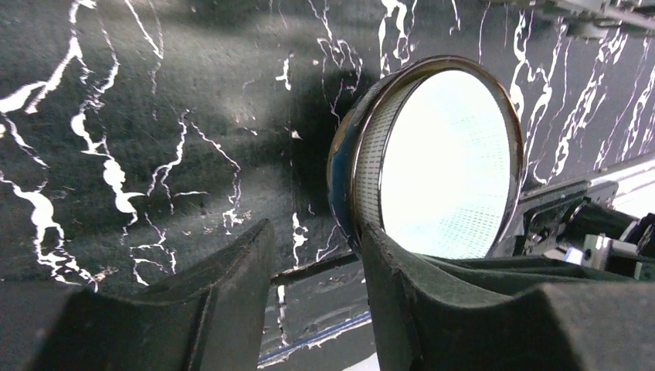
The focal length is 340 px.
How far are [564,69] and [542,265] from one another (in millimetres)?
238

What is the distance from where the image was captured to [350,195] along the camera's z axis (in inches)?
6.19

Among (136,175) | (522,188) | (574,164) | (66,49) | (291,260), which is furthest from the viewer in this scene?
(574,164)

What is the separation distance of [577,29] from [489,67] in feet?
0.26

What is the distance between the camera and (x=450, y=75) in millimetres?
170

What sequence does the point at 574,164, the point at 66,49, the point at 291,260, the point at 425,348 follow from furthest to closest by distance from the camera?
1. the point at 574,164
2. the point at 291,260
3. the point at 66,49
4. the point at 425,348

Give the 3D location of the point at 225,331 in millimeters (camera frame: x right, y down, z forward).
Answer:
(-22, 33, 77)

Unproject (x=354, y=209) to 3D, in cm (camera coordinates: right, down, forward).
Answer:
(1.5, 1.0, 15.8)

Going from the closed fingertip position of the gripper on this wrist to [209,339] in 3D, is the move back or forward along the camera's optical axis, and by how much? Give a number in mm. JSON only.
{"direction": "back", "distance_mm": 84}

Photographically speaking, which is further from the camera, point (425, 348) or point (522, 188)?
point (522, 188)

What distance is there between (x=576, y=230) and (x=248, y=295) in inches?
17.94

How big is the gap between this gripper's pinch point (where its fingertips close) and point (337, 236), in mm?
100

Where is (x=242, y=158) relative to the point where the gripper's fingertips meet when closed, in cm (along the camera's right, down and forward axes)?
(-4.3, -3.5, 4.1)

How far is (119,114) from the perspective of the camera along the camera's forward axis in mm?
153

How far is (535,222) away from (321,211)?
0.29 m

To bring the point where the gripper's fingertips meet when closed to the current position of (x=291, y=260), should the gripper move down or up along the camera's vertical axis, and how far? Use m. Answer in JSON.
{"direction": "down", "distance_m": 0.032}

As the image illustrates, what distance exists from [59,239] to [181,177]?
6.4cm

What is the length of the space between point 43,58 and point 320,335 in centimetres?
25.4

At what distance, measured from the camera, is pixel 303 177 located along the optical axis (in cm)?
21.4

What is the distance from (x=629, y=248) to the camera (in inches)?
13.85

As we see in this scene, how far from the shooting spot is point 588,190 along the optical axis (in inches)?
16.47

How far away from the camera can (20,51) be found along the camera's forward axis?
0.13 meters

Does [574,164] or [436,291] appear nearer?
[436,291]

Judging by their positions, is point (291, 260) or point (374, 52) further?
point (291, 260)

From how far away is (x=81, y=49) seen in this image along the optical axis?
0.14m

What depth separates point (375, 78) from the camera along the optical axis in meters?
0.21

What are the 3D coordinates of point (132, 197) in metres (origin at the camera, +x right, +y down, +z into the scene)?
(-0.096, 0.004, 0.169)
